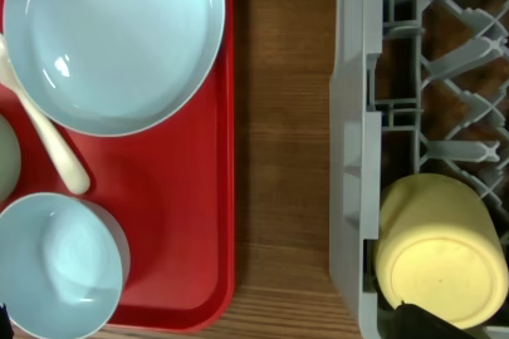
- tool tip to the yellow cup: 6.1 inches
